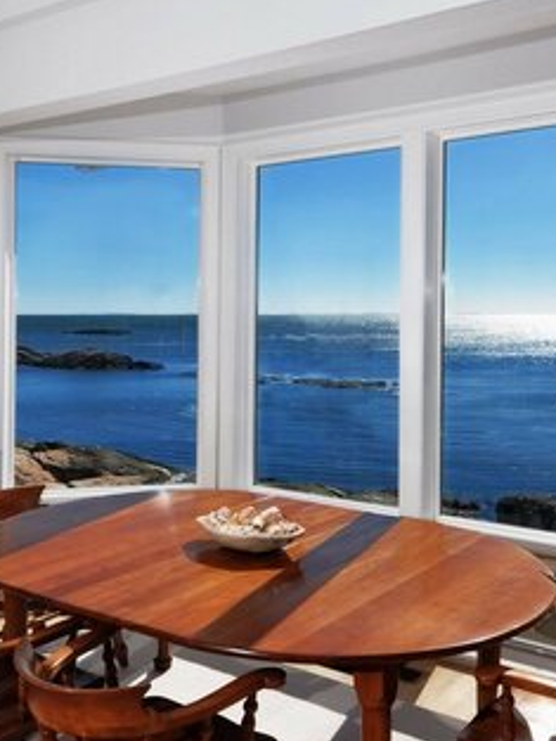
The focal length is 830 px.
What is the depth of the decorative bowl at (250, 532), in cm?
257.6
